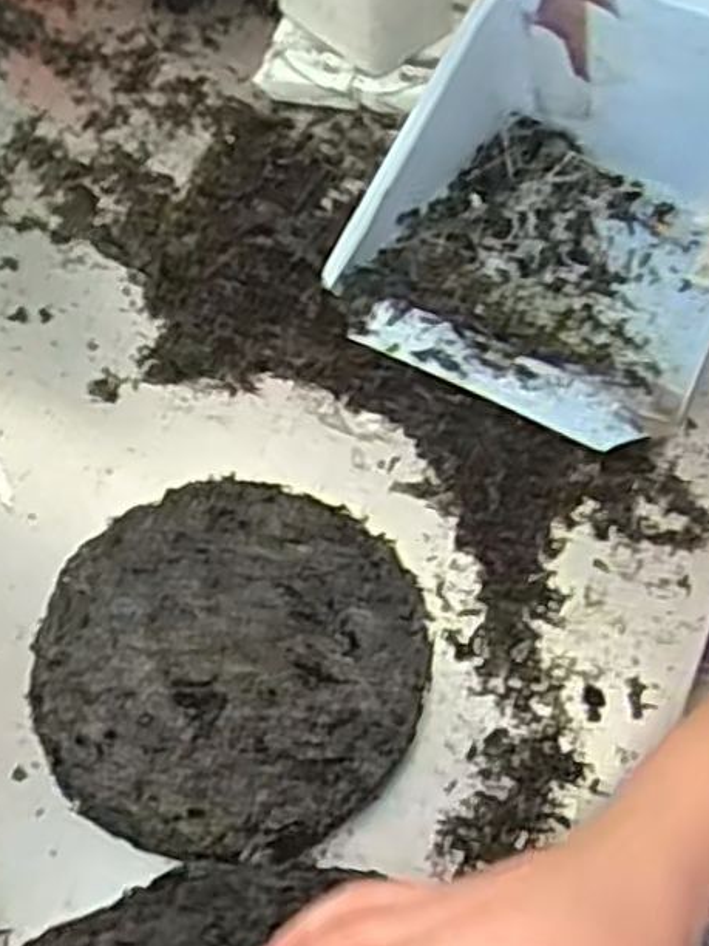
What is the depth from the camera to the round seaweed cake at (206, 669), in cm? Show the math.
Edge pixels: (29, 669), (431, 669)
Physical span parallel to the image plane ≈ 21.5 cm
Span in the image = 431 - 29 = 402 px
Focal length ≈ 1050 px
Distance = focal length * physical span / span in the image = 1050 * 21.5 / 402 = 56.2 cm
